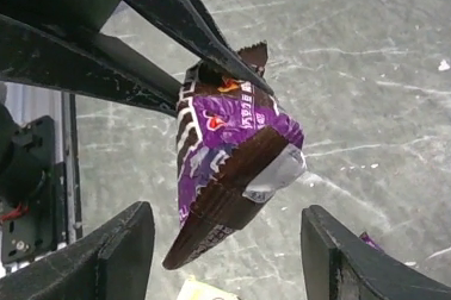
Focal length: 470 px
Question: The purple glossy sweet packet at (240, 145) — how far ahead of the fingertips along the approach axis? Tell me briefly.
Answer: Looks like 0.3 in.

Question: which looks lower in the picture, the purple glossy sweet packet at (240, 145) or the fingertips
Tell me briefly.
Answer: The fingertips are lower in the picture.

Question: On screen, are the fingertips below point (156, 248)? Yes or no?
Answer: No.

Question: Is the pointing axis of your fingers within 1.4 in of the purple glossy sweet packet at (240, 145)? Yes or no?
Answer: Yes.

